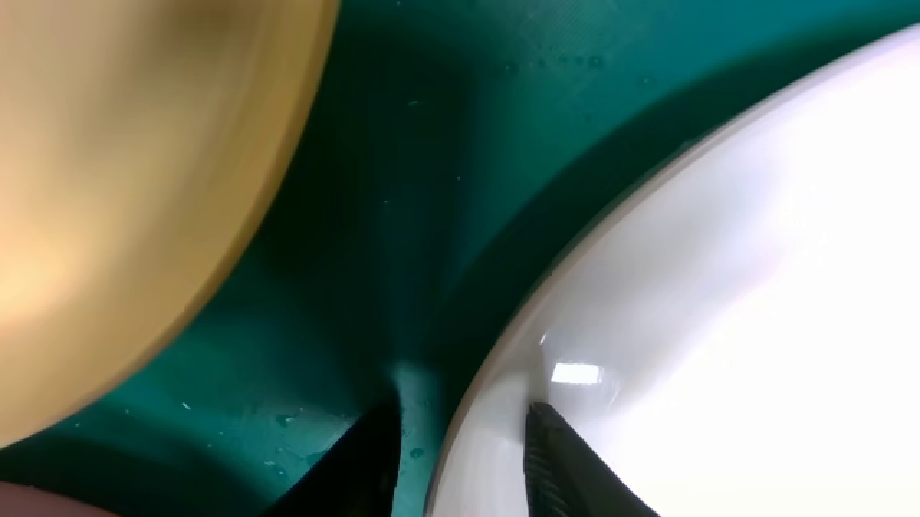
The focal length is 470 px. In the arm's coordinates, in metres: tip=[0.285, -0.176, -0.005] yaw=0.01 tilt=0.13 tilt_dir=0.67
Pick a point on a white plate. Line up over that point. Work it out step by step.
White plate: at (710, 338)
Where the gripper would land: (458, 424)
Gap right in the picture ≈ 0.047 m
Gap up in the picture ≈ 0.021 m
Picture right, in the arm's axes = (cos(yaw), sin(yaw)) = (cos(0.01), sin(0.01)) = (1.000, 0.010)
Picture up, in the arm's axes = (-sin(yaw), cos(yaw)) = (-0.010, 1.000)
Move = gap right × picture right + gap up × picture up = 0.047 × (1.000, 0.010) + 0.021 × (-0.010, 1.000) = (0.047, 0.021) m
New position = tip + move = (0.285, -0.176) + (0.047, 0.021) = (0.332, -0.155) m
Distance to move = √(0.047² + 0.021²) = 0.051 m
Lined up already (within 0.02 m)? 0.051 ≥ 0.02, so no
